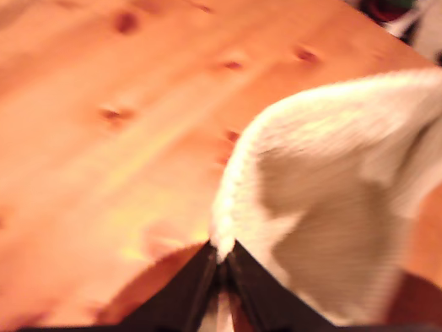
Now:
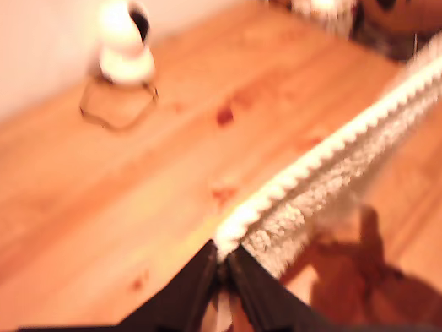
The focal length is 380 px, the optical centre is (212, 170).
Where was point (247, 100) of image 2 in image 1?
[154, 6]
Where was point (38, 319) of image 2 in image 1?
out of view
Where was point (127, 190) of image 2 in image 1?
out of view
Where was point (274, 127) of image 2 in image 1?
[186, 43]
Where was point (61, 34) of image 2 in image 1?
out of view
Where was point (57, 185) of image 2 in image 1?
out of view
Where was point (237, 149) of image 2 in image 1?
[139, 63]
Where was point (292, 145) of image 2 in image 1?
[205, 66]
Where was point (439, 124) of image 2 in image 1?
[358, 59]
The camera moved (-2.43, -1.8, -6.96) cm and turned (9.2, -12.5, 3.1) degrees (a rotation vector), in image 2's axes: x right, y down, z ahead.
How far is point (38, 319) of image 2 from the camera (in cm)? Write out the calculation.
Same point in image 1: out of view, so can't triangulate
Estimated depth ≈ 38.5 cm
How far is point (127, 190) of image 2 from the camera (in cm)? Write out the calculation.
Same point in image 1: out of view, so can't triangulate
Estimated depth ≈ 48.6 cm
